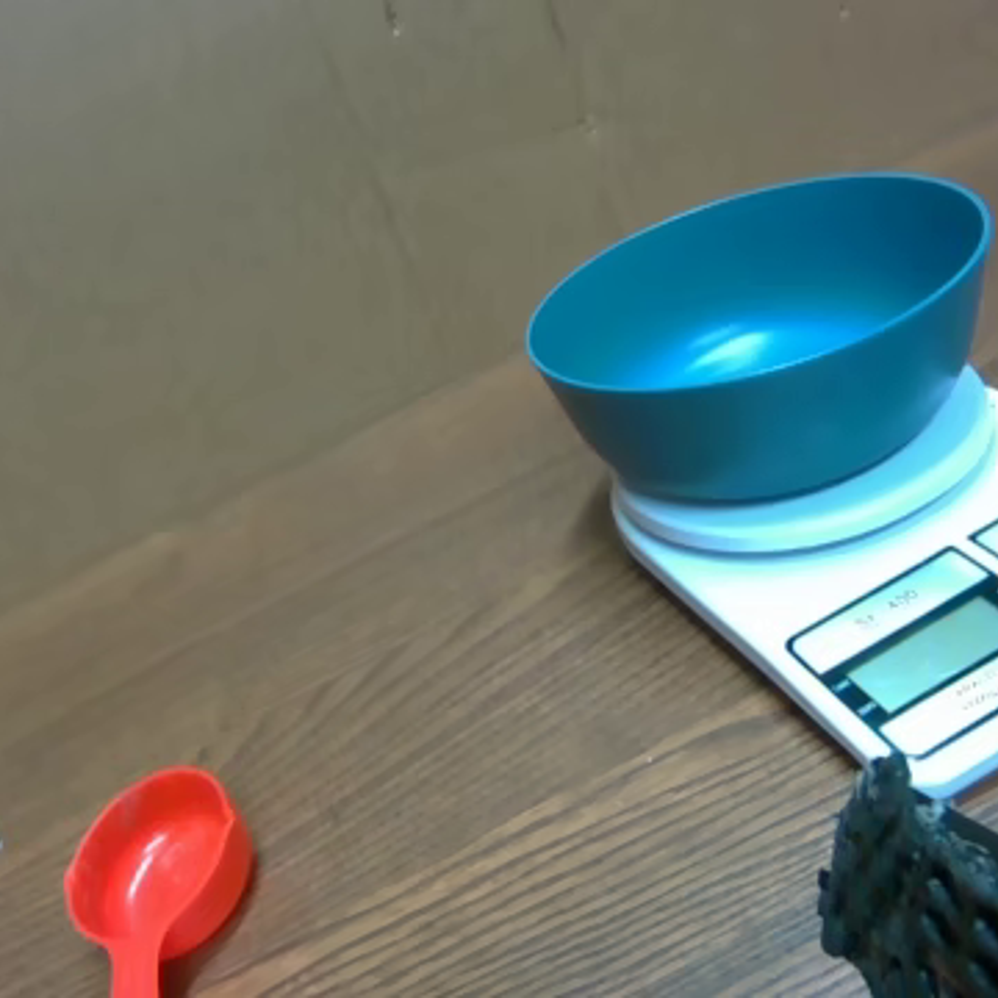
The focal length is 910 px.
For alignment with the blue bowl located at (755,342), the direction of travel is right.
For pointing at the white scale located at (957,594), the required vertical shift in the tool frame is down.
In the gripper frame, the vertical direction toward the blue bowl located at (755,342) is down.
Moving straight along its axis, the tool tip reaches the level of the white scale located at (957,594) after 16.8 centimeters.
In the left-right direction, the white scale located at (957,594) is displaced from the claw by 16.8 centimeters right.
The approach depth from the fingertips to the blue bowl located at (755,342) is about 32.6 centimeters.
